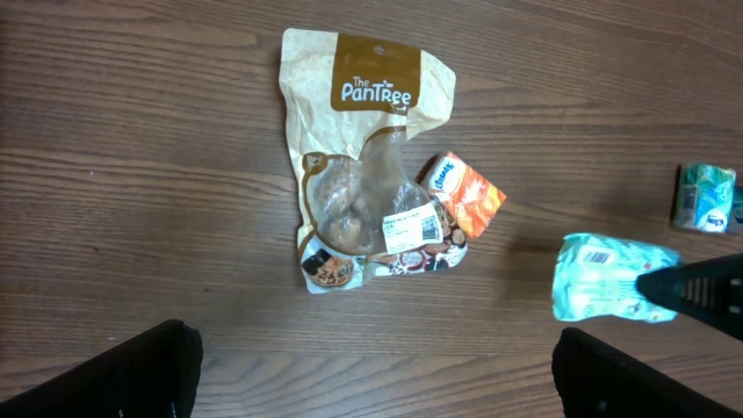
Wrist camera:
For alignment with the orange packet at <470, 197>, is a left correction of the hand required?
no
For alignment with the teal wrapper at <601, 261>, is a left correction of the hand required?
no
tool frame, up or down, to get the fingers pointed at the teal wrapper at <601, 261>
down
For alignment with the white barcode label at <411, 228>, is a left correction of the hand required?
no
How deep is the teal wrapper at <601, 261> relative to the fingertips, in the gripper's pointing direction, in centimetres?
roughly 18.7 centimetres
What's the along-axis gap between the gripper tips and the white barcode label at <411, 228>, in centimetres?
roughly 19.9 centimetres
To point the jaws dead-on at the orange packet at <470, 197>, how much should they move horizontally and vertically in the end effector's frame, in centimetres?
right: 9.1 centimetres; down: 7.2 centimetres
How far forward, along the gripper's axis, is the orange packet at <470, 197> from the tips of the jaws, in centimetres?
roughly 24.8 centimetres
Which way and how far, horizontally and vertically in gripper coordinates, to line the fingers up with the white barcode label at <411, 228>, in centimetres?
right: 3.2 centimetres; down: 7.6 centimetres
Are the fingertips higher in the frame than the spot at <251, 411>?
yes
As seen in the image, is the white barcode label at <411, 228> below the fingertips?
no
